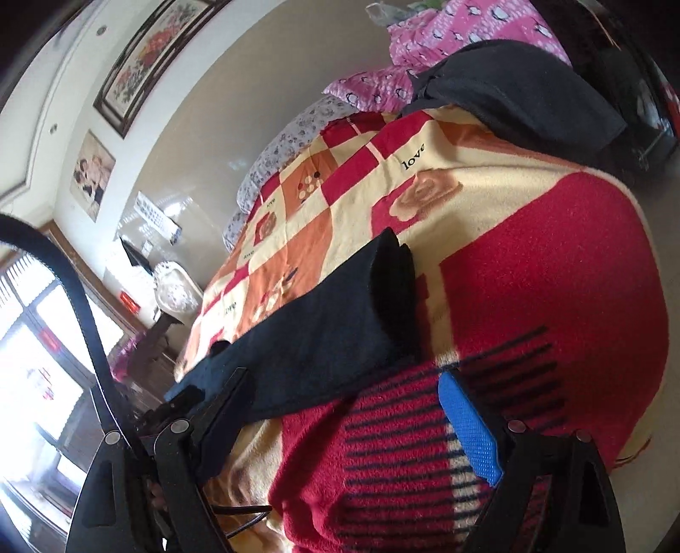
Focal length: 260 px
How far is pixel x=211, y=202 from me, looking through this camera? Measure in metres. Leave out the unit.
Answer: 1.56
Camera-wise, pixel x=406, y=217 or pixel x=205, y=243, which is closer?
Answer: pixel x=406, y=217
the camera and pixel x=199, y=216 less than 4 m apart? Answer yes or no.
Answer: Yes.
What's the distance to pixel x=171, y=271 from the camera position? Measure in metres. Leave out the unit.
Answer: 1.67
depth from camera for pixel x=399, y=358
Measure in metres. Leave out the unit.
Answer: 0.13
